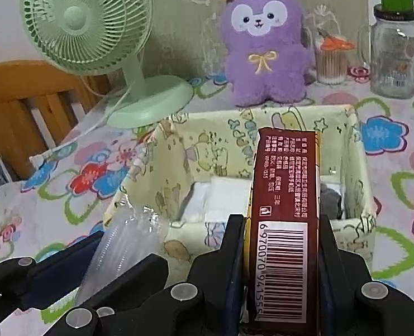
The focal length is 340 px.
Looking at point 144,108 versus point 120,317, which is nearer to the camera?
point 120,317

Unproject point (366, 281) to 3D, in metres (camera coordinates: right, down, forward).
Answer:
(0.040, 0.031, 0.080)

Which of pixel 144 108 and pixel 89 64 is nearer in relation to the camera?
pixel 89 64

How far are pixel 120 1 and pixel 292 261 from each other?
43.3 centimetres

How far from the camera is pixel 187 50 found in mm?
660

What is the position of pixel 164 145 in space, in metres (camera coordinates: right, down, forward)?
(-0.043, -0.022, 0.345)

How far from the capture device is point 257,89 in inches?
20.28

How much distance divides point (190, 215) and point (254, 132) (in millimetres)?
111

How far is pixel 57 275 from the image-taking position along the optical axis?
0.438ft

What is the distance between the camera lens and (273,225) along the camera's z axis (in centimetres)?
9.9

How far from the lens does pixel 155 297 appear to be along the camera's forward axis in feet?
0.27

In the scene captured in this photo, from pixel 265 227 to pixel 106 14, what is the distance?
0.42m

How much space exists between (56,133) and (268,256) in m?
0.88

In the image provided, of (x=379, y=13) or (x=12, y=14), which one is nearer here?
(x=379, y=13)

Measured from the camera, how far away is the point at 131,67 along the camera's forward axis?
1.876 feet

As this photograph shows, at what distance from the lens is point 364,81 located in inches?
20.76

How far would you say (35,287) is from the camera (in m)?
0.12
